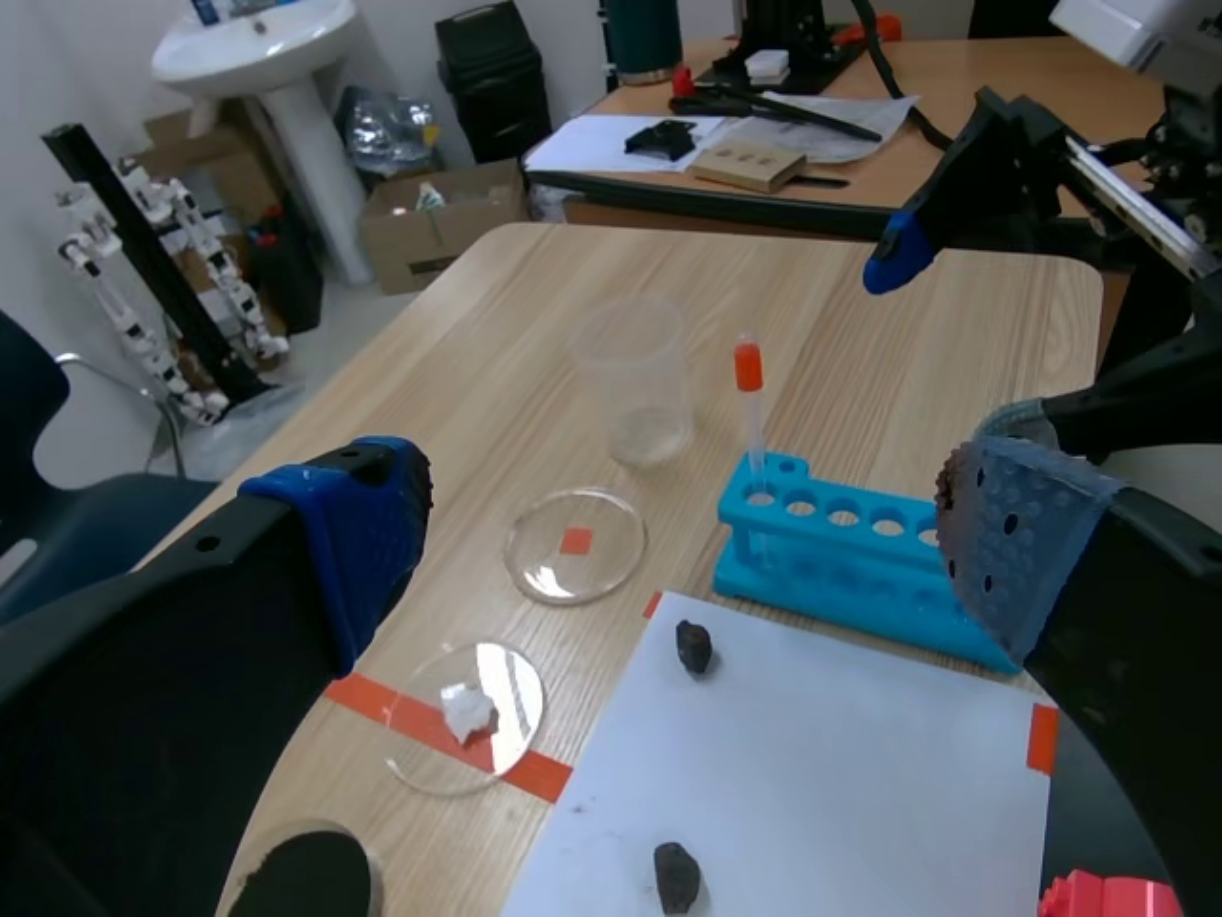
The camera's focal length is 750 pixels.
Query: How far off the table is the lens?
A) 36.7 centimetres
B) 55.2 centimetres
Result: A)
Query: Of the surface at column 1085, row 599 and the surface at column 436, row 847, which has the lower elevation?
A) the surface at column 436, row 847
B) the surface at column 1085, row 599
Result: A)
